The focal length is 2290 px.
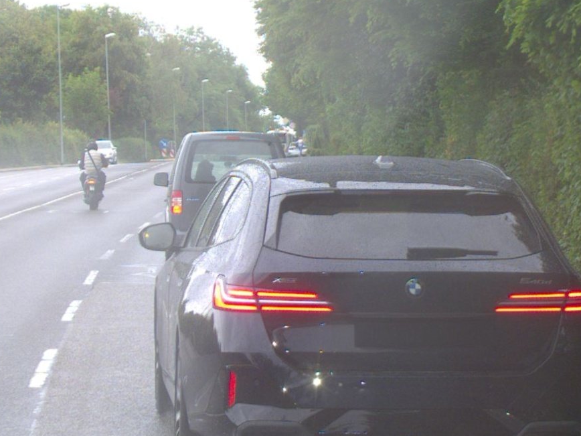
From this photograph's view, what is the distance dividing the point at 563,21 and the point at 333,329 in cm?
1474

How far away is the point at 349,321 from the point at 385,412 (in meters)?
0.39

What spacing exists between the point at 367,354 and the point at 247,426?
2.07 ft

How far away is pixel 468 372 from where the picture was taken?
363 inches

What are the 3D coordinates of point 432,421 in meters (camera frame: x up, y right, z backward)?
(-0.80, 0.56, -9.17)

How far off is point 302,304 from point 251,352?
0.94 feet

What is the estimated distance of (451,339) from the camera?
30.2 ft

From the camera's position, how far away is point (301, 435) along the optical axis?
914 centimetres

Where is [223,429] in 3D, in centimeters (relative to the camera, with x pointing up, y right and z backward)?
(-84, -27, -916)

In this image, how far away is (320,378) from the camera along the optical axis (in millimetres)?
9164

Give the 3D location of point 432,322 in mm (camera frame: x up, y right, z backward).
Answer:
(-412, 565, -9165)

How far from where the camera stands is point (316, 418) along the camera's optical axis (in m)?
9.17

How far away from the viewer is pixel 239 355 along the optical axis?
9.17m

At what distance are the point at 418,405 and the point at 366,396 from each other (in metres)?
0.21

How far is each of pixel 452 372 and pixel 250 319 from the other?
0.83 meters

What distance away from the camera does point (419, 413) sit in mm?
9201

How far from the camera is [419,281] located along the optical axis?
9168 millimetres

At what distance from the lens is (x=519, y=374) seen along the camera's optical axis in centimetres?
920
